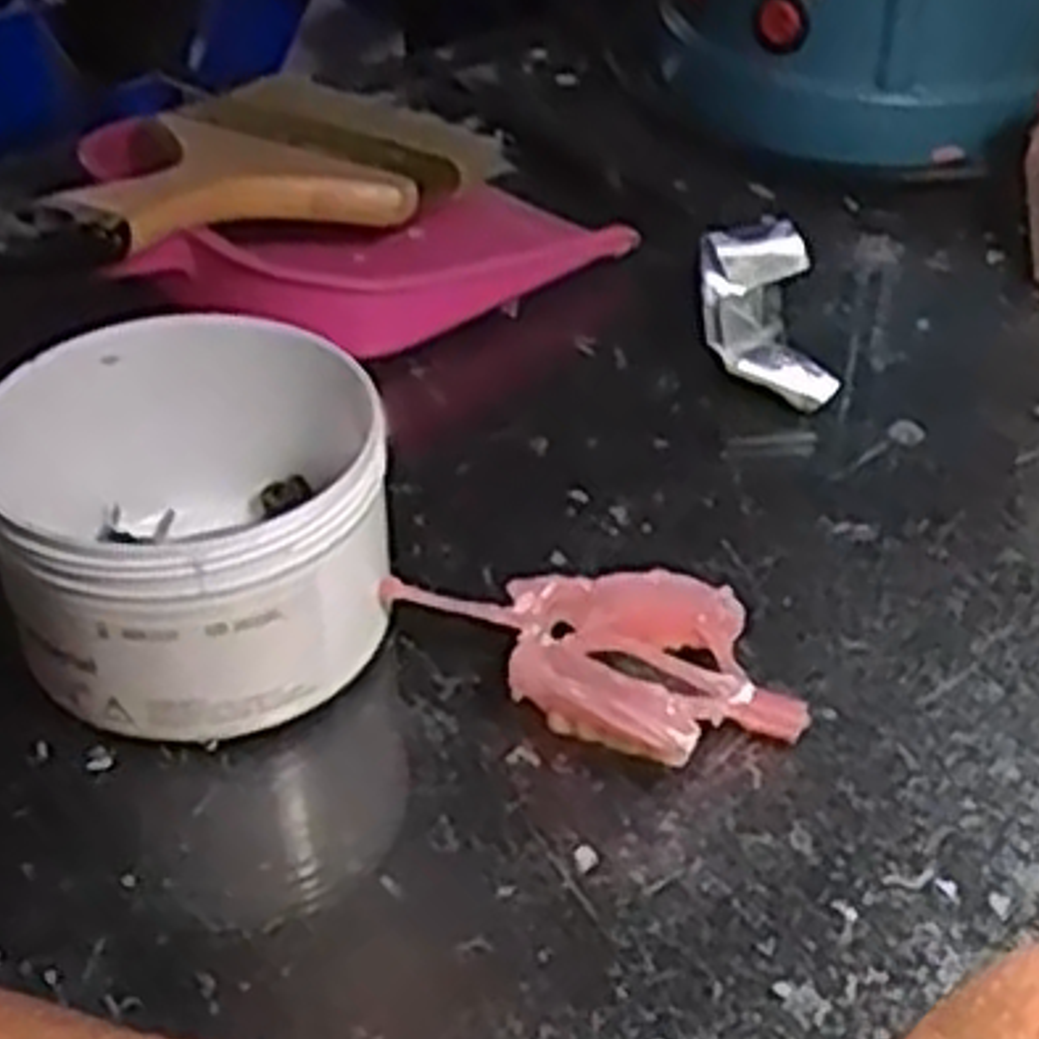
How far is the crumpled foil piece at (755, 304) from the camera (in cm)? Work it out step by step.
Edges: (762, 218), (809, 414)
True size ≈ 6.2 cm
Size in the image = √((809 - 762)² + (414 - 218)²) = 202 px
Focal length ≈ 1590 px
Distance = focal length · true size / size in the image = 1590 · 6.2 / 202 = 48.8 cm
